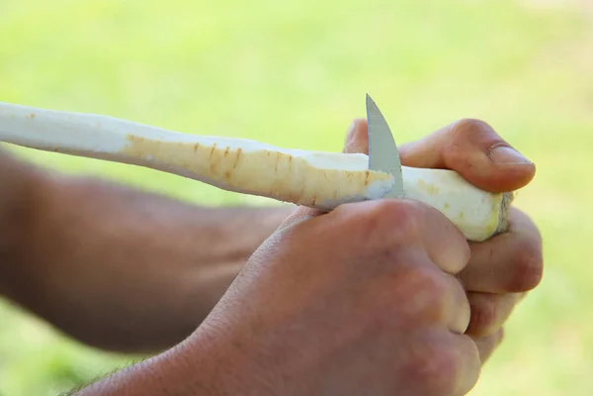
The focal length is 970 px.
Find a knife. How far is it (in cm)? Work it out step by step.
Position in the image: (383, 148)
Opposite edges: (367, 94), (397, 197)
Size in pixels = √((397 − 367)² + (197 − 94)²) = 107 px
Physical size ≈ 4.2 cm
Depth = focal length × physical size ÷ size in pixels = 970 × 4.2 ÷ 107 = 38.1 cm
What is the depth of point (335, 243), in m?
0.365
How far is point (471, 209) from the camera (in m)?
0.402
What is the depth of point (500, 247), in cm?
42.4
